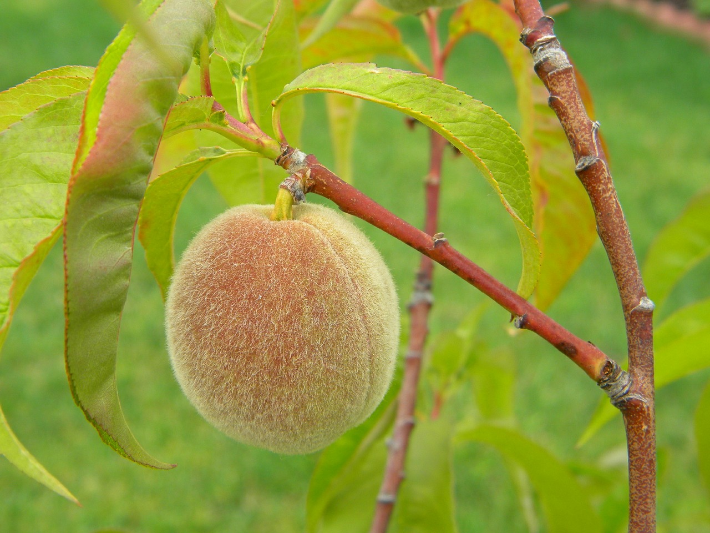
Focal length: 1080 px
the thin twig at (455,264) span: 8 cm.
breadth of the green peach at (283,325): 5 cm.
